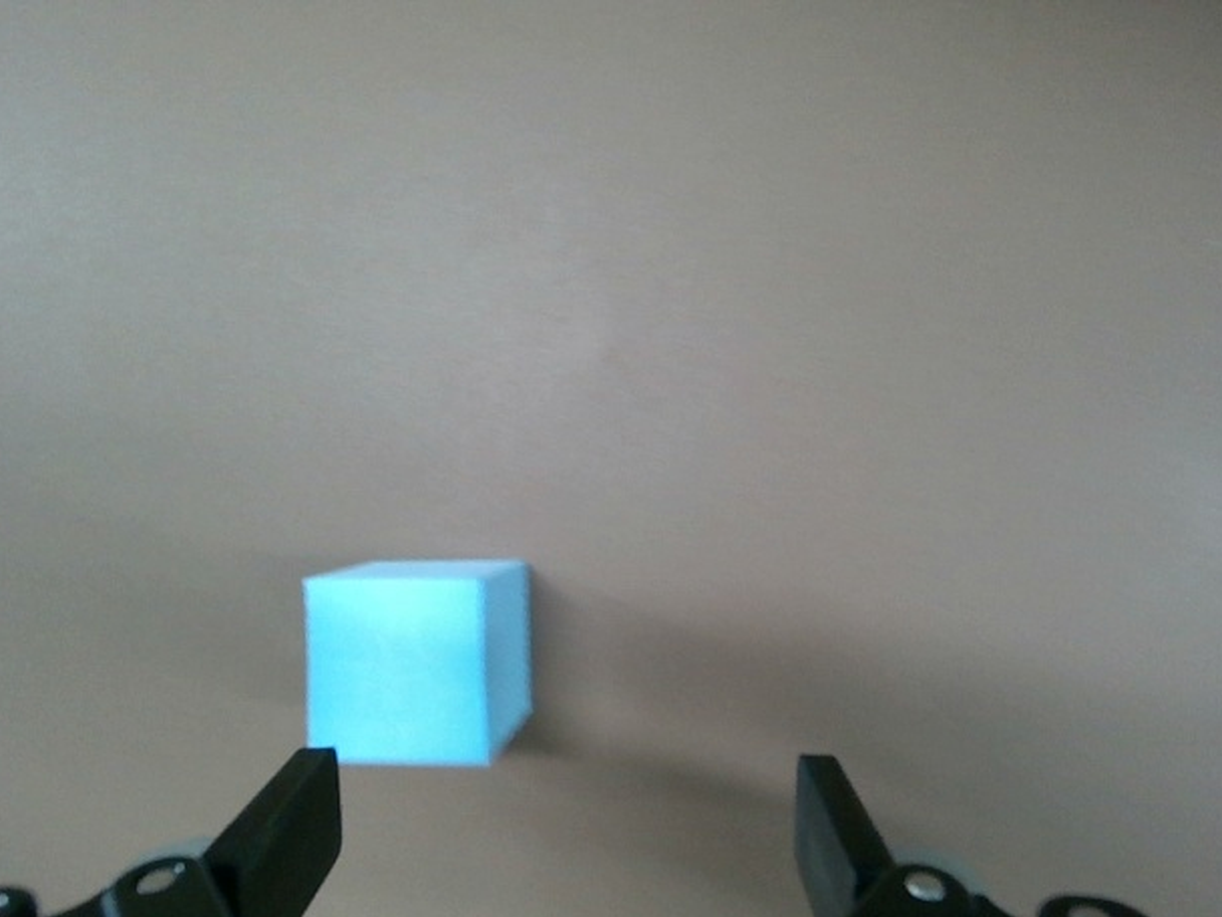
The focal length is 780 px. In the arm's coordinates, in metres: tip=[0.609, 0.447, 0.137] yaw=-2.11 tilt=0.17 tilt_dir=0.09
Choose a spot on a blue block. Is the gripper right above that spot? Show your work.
Blue block: at (417, 642)
Spot straight below the gripper: (630, 646)
Error right in the picture ≈ -0.062 m
Error up in the picture ≈ 0.013 m
Picture right, in the arm's axes = (cos(yaw), sin(yaw)) = (cos(-2.11), sin(-2.11)) = (-0.513, -0.858)
Picture up, in the arm's axes = (-sin(yaw), cos(yaw)) = (0.858, -0.513)
Move = error right * picture right + error up * picture up = -0.062 * (-0.513, -0.858) + 0.013 * (0.858, -0.513) = (0.043, 0.047) m
New position = tip + move = (0.609, 0.447) + (0.043, 0.047) = (0.652, 0.494) m
Distance to move = sqrt(0.043^2 + 0.047^2) = 0.064 m
Lined up (within 0.02 m)? 0.064 >= 0.02, so no
